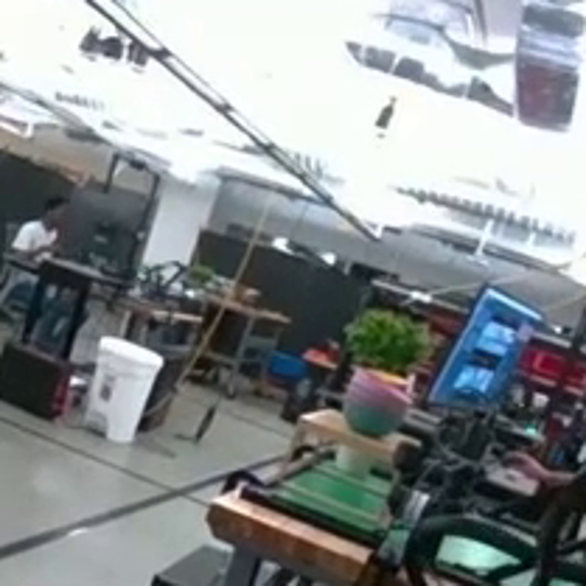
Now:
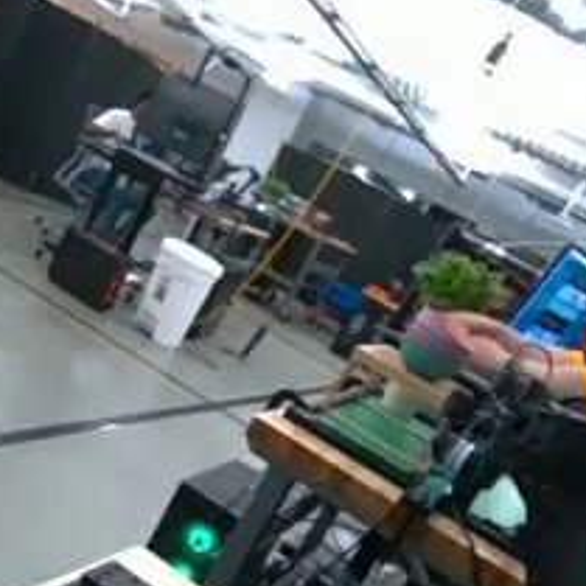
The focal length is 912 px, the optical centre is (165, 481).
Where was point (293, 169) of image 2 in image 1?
[214, 253]
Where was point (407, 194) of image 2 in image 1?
[328, 258]
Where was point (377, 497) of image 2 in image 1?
[345, 561]
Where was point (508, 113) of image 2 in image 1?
[407, 169]
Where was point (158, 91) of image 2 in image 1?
[72, 201]
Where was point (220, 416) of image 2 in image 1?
[184, 502]
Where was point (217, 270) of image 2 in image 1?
[157, 361]
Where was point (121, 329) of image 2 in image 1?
[74, 433]
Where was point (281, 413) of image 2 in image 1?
[238, 494]
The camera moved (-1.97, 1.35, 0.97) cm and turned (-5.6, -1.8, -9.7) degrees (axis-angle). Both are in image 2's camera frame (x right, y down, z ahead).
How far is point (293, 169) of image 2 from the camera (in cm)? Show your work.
Same point in image 1: (214, 253)
Lens distortion: small
Without the rotation = (214, 253) rotated by (5.6, 1.8, 9.7) degrees = (291, 170)
Shift in x = 291 - 293 = -2 px, too small to triangulate
Estimated depth ≈ 541.7 cm
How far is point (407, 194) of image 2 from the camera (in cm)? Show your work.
Same point in image 1: (328, 258)
Lens distortion: small
Without the rotation = (328, 258) rotated by (5.6, 1.8, 9.7) degrees = (407, 194)
Shift in x = 407 - 407 = 0 px, too small to triangulate
Estimated depth ≈ 523.3 cm
